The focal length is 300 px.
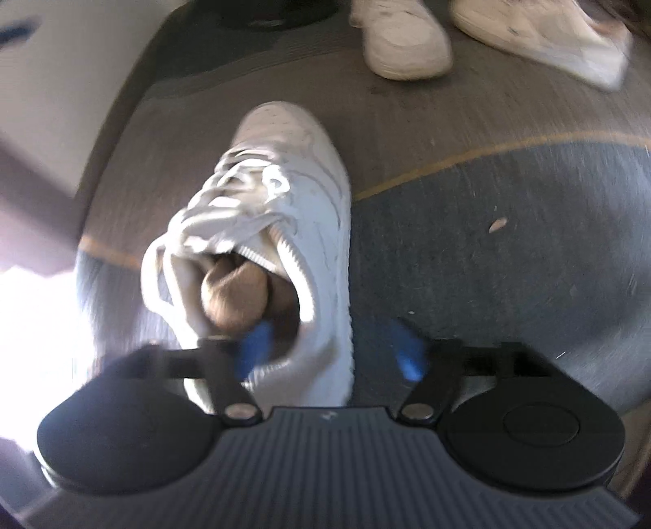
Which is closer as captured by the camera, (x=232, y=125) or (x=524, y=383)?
(x=524, y=383)

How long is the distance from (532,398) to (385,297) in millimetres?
195

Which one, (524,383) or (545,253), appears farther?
(545,253)

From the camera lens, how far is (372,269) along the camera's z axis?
0.853 ft

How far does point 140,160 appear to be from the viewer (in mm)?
375

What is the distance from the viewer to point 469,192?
268 mm

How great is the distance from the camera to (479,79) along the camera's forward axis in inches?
12.18

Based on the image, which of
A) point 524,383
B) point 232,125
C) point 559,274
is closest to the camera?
point 524,383

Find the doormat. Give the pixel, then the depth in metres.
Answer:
[508,252], 0.242 metres

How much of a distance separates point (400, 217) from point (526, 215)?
12.8 cm

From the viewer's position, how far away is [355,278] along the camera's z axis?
259 mm

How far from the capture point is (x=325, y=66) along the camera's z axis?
36.1cm

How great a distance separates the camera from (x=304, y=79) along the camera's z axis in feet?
1.175

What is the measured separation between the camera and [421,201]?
0.275 meters

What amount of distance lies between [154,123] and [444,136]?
1.469 ft

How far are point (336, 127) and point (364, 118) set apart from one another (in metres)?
0.035

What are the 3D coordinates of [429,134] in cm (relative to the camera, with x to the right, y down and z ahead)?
(10.8, -14.0, 29.9)

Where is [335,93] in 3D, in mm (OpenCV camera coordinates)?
(4, -214, 342)
